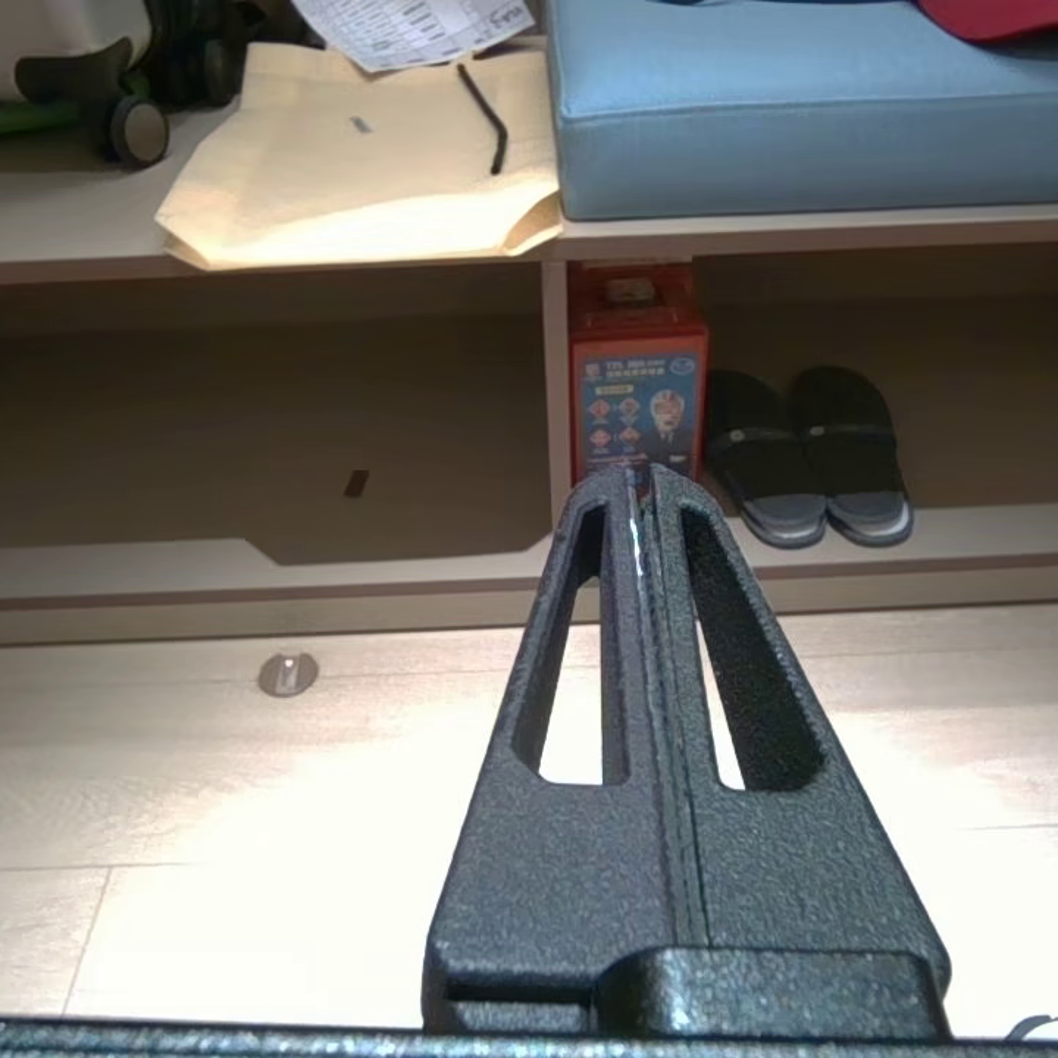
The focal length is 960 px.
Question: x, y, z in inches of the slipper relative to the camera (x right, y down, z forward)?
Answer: (8.4, -3.4, 39.4)

